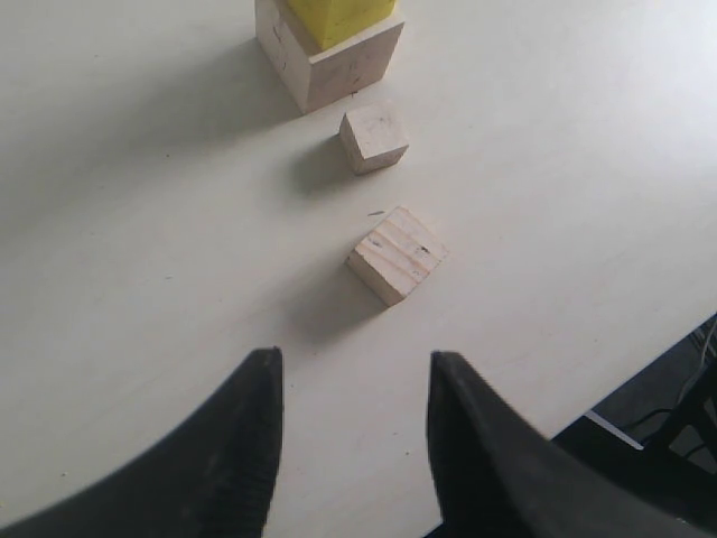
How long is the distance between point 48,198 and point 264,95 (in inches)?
7.01

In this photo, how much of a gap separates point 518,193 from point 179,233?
0.897ft

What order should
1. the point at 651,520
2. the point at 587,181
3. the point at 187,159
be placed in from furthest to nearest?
1. the point at 587,181
2. the point at 187,159
3. the point at 651,520

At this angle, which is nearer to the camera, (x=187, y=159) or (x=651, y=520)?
(x=651, y=520)

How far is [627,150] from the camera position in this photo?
1.599 ft

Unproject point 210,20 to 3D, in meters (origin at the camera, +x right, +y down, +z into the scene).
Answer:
(-0.120, -0.183, 0.456)

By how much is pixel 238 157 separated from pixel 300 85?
0.242 feet

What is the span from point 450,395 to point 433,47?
435 mm

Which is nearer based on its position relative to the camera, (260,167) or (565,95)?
(260,167)

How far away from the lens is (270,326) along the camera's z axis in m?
0.405

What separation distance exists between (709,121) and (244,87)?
16.39 inches

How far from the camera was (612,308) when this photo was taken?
1.478 ft

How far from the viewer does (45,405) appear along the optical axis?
0.372 metres

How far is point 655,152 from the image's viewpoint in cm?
49.1

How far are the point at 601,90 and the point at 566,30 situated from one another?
6.4 cm

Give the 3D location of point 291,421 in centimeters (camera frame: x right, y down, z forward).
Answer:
(-4.6, 12.6, 39.3)

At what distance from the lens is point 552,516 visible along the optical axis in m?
0.063

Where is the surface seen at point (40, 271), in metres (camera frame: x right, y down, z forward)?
(-0.221, 0.020, 0.390)

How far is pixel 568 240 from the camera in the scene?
45.9 cm

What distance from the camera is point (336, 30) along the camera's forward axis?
366 mm

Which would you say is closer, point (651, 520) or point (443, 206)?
point (651, 520)

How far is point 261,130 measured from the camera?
0.440m

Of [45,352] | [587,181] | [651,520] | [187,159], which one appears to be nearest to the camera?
[651,520]
